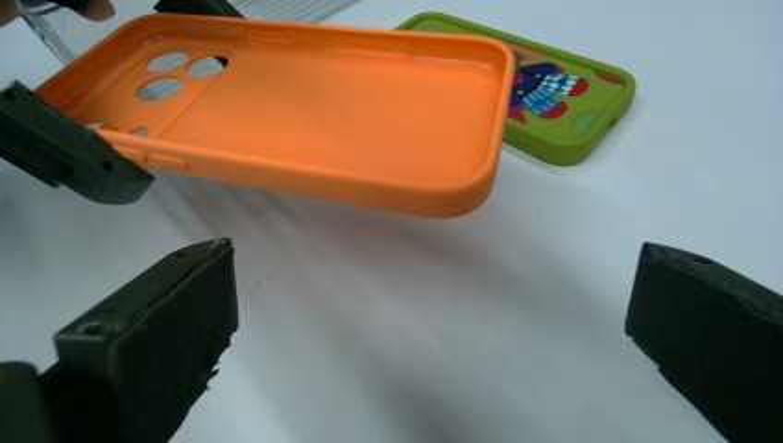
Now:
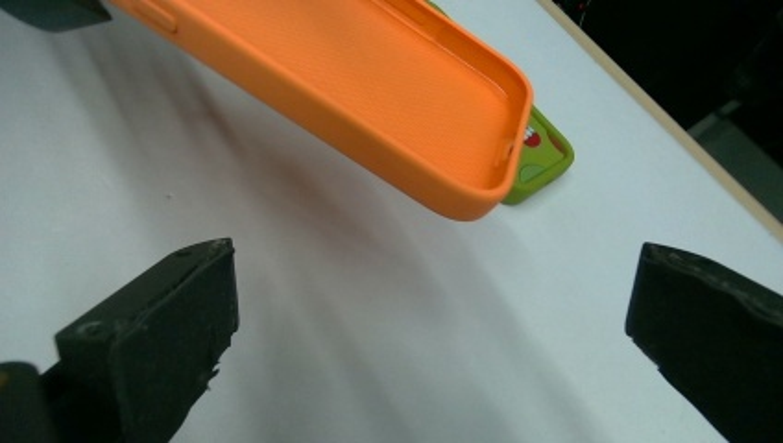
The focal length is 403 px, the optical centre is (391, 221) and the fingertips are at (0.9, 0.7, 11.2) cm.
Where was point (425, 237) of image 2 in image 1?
[490, 229]
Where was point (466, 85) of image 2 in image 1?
[448, 78]
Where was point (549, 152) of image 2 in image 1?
[603, 90]
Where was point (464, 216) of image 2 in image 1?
[461, 205]
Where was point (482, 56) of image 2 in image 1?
[455, 43]
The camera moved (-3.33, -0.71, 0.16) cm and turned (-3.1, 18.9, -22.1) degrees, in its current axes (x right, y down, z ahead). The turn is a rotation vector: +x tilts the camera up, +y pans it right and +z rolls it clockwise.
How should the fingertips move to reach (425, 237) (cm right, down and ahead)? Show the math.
Same point in image 1: (490, 229)
Lens distortion: small
Without the rotation = (490, 229) rotated by (3.1, -18.9, 22.1) degrees = (352, 218)
Parallax in x = 352 - 425 = -73 px
Pixels from centre = 352 - 391 = -39 px
Depth = (focal length × move right - pixels from centre × move ahead) / parallax = (403 × (-3.33) - (-39) × 0.16) / (-73) = (-1341.99 - (-6.24)) / (-73) = -1335.75 / (-73) = 18.3 cm
Right of the camera = (x - centre x) × depth / focal length = (425 - 391) × 18.3 / 403 = 1.5 cm
Down from the camera = (y - centre y) × depth / focal length = (237 - 221) × 18.3 / 403 = 0.7 cm
From the fingertips = (right, down, depth) - fingertips = (1.5, 0.7, 18.3) - (0.9, 0.7, 11.2) = (0.6, 0.0, 7.1) cm
If I closed now, would that point be between the fingertips? no
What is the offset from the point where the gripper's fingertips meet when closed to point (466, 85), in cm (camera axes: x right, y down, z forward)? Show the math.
Same point in image 1: (448, 78)
Lens distortion: small
Without the rotation = (448, 78) rotated by (3.1, -18.9, 22.1) degrees = (372, 62)
Parallax in x = 372 - 466 = -94 px
Pixels from centre = 372 - 391 = -19 px
Depth = (focal length × move right - pixels from centre × move ahead) / parallax = (403 × (-3.33) - (-19) × 0.16) / (-94) = (-1341.99 - (-3.04)) / (-94) = -1338.95 / (-94) = 14.2 cm
Right of the camera = (x - centre x) × depth / focal length = (466 - 391) × 14.2 / 403 = 2.6 cm
Down from the camera = (y - centre y) × depth / focal length = (85 - 221) × 14.2 / 403 = -4.8 cm
From the fingertips = (right, down, depth) - fingertips = (2.6, -4.8, 14.2) - (0.9, 0.7, 11.2) = (1.7, -5.5, 3.0) cm
If I closed now, would that point be between the fingertips? no
